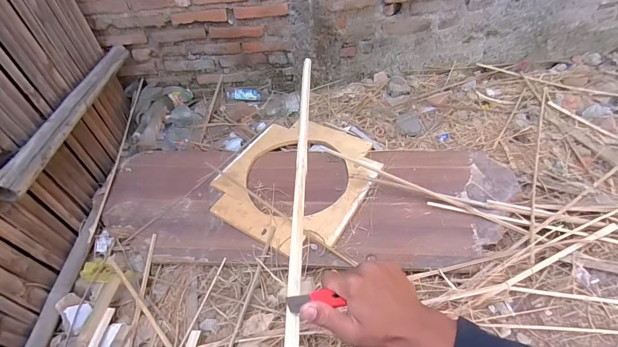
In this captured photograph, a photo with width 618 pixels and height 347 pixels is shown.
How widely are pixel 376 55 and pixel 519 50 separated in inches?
25.14

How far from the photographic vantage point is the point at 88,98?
1.009 m

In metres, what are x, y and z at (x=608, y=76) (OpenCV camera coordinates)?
(1.249, -0.405, 1.350)

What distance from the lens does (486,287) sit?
2.637 feet

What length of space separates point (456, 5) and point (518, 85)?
16.74 inches

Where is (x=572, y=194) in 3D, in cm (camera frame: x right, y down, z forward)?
(78.7, 6.3, 96.8)

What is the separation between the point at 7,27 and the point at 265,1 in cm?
75.4

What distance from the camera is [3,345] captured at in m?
0.718

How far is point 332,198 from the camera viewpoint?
3.202 ft

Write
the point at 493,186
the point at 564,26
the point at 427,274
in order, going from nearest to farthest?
the point at 427,274, the point at 493,186, the point at 564,26

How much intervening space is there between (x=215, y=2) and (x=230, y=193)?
72.1 cm

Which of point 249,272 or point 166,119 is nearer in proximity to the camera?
point 249,272

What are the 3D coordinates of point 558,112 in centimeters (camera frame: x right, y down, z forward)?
(90.1, -22.1, 117.1)

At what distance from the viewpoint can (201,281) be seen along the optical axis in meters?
0.884

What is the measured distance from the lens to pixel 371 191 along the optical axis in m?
0.978

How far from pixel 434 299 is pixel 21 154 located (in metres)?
1.069

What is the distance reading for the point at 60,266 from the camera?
0.898 meters

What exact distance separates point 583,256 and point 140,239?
3.993ft

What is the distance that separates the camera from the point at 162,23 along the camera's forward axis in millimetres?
1242

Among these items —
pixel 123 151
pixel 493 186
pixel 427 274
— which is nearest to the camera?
pixel 427 274

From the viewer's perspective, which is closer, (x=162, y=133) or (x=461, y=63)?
(x=162, y=133)

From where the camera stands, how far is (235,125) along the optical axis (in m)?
1.303

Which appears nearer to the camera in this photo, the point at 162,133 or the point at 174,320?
the point at 174,320
